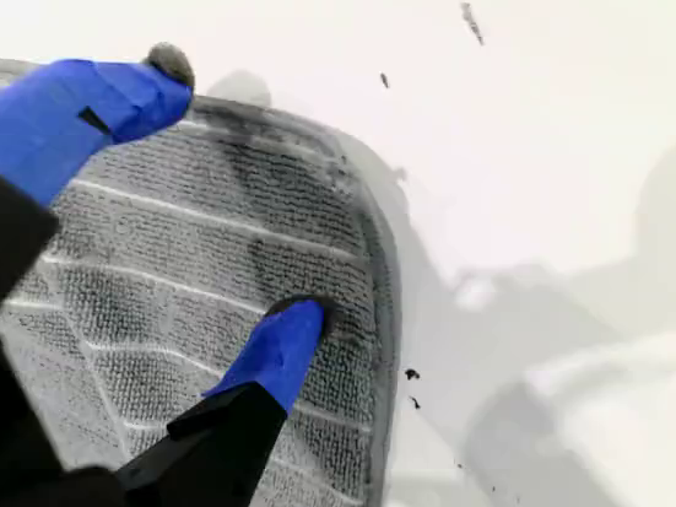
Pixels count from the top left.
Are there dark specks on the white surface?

Yes, there are several small dark specks on it.

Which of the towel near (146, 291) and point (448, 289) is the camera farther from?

the towel near (146, 291)

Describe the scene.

A gripper with blue-covered fingers and dark tips is over a gray textured cloth with lighter lines across it. The cloth lies on a white surface. Several small dark marks or bits are scattered on the surface, and shadows fall across it.

